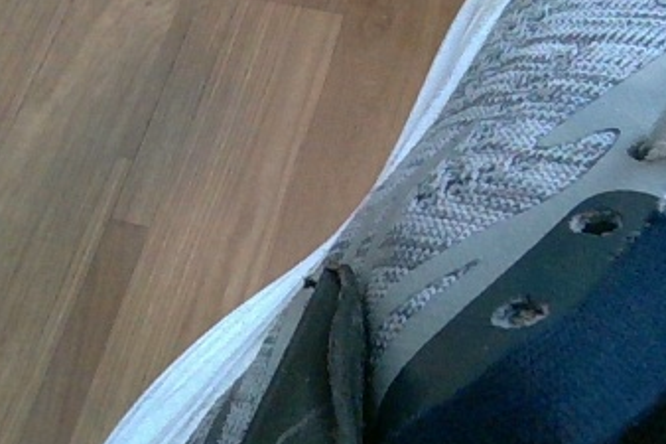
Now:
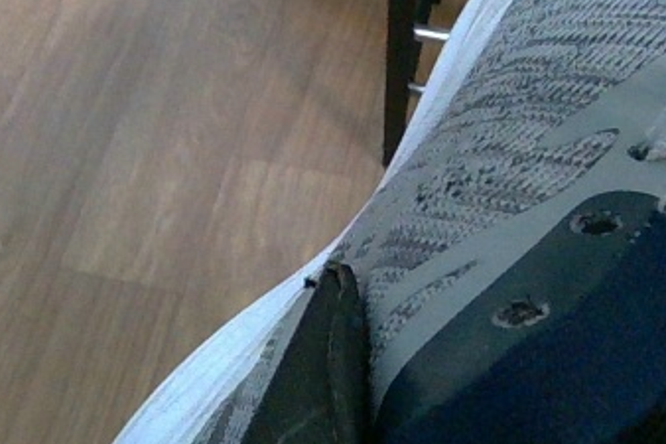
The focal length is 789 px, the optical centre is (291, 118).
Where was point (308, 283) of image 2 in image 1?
on the gripper
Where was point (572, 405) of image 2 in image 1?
on the gripper
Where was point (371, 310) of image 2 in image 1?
on the gripper
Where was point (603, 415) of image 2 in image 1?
on the gripper
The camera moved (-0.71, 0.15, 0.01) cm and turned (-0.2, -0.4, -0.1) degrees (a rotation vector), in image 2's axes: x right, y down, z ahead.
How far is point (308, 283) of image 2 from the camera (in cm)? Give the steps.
Match in image 1: it moves with the camera, so can't triangulate
Estimated depth ≈ 12.2 cm
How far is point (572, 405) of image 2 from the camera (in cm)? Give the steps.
Match in image 1: it moves with the camera, so can't triangulate
Estimated depth ≈ 6.3 cm
